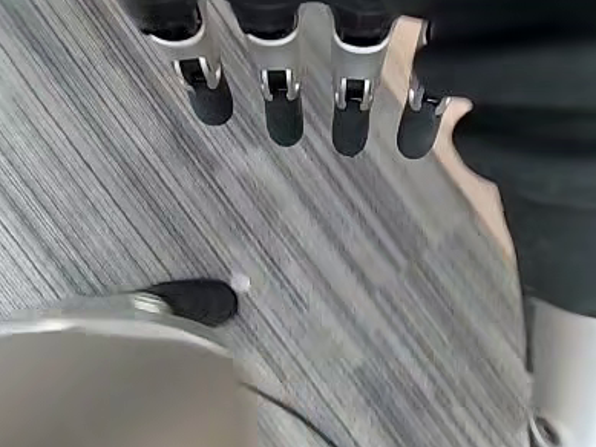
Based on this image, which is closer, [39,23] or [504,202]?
[504,202]

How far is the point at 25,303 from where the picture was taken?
55.8cm

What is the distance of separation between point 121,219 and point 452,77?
0.58m

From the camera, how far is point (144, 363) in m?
0.18

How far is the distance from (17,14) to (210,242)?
359mm

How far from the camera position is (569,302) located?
2.52 inches

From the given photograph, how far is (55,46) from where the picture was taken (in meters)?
0.62

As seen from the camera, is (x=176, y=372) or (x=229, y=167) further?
(x=229, y=167)

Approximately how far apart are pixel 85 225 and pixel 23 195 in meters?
0.08

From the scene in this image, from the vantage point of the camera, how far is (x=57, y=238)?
57.7 centimetres

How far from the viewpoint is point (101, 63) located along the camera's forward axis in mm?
627

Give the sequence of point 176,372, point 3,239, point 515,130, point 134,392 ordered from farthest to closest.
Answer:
point 3,239
point 176,372
point 134,392
point 515,130

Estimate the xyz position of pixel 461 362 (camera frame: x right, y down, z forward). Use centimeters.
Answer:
(22.4, 18.9, 63.1)

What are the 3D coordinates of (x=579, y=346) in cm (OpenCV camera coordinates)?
(4.0, 1.8, 6.6)

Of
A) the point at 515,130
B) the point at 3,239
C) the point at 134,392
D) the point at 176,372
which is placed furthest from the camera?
the point at 3,239

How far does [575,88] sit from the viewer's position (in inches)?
2.01

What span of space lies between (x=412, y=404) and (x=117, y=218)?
1.455 ft

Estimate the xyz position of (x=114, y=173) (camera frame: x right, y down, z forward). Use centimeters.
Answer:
(-22.3, -5.9, 60.3)

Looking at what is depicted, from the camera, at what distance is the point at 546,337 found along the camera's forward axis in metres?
0.07

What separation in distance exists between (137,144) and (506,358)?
22.30 inches

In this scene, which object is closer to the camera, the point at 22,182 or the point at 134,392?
the point at 134,392

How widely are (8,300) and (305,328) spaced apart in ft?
1.13

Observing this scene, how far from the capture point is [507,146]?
0.200ft
